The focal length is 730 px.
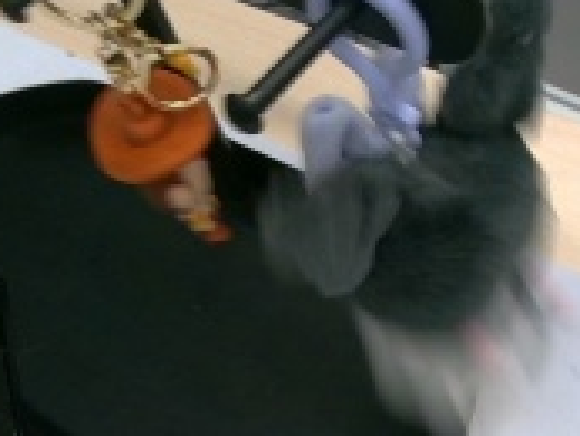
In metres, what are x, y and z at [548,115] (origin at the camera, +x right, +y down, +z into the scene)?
(0.130, -0.051, 0.374)

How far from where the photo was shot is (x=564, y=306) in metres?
0.30

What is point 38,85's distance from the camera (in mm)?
380

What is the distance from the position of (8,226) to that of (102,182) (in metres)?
0.05

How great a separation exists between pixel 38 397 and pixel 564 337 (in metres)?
0.22

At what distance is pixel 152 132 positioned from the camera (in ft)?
0.71

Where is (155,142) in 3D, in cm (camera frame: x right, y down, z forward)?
(-4.0, -2.2, 21.7)

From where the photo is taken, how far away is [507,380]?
285 mm

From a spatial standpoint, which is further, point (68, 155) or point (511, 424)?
point (68, 155)

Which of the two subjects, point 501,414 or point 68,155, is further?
point 68,155

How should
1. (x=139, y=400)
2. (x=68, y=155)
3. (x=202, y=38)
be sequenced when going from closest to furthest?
(x=139, y=400)
(x=68, y=155)
(x=202, y=38)

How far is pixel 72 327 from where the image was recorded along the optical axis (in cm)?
32.9

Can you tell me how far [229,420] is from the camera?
0.961ft

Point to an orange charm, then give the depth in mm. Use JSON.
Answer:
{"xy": [152, 145], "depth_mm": 217}

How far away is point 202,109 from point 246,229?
0.12 m

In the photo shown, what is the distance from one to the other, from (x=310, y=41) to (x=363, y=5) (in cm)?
1.5

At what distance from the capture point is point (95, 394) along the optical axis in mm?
309

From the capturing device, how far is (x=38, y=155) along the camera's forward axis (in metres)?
0.39

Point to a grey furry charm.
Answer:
(454, 229)
